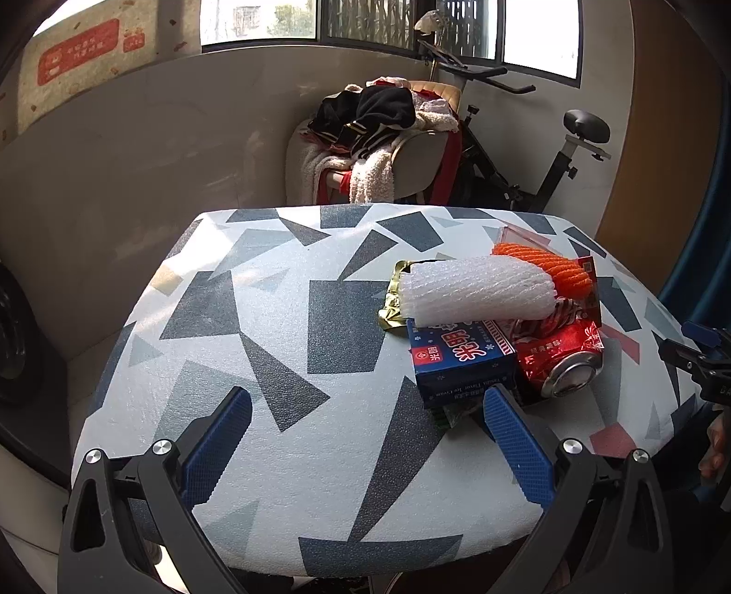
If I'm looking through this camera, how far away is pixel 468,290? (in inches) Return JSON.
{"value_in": 8.0}

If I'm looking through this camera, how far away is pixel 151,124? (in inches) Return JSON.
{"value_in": 25.8}

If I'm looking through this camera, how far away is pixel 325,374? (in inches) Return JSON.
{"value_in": 10.3}

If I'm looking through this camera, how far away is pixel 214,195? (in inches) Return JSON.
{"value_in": 39.5}

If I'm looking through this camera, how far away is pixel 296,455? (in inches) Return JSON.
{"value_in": 7.8}

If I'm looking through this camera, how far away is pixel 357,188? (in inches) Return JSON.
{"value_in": 34.1}

